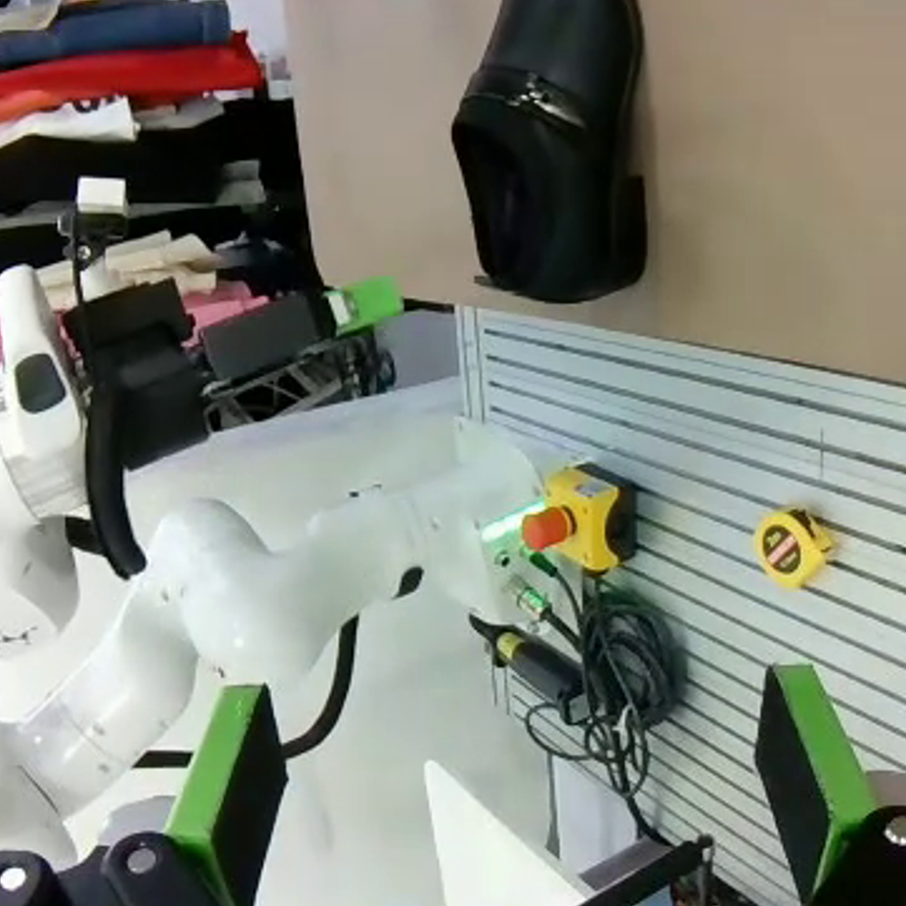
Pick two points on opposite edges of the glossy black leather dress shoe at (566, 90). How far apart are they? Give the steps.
True size ≈ 9.9 cm
Endpoints: (466, 93), (632, 89)
Apparent size = √((632 − 466)² + (93 − 89)²) = 166 px
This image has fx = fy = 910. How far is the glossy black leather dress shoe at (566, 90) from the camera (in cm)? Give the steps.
Depth = focal length × true size ÷ apparent size = 910 × 9.9 ÷ 166 = 54.3 cm
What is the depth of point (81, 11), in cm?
153.0
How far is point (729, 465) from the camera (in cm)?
74.9
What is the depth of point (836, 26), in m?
0.405
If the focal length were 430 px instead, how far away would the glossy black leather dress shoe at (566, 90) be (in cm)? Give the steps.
Depth = focal length × true size ÷ apparent size = 430 × 9.9 ÷ 166 = 25.6 cm
